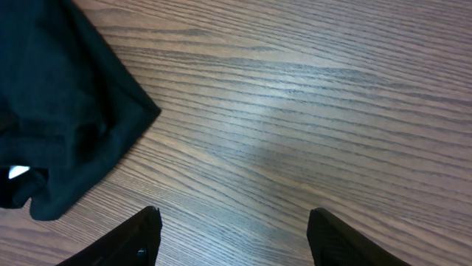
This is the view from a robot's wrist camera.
Relative to the hand, does the black cloth at (79, 111) fall on the left or right?
Answer:
Compared with the jaws, the black cloth at (79, 111) is off to the left.
What's the along-axis gap between the gripper tips and the black cloth at (79, 111)? Answer in cm. No need to be exact.
Answer:
Looking down the gripper's axis, the fingertips are behind the black cloth at (79, 111) by 16 centimeters.
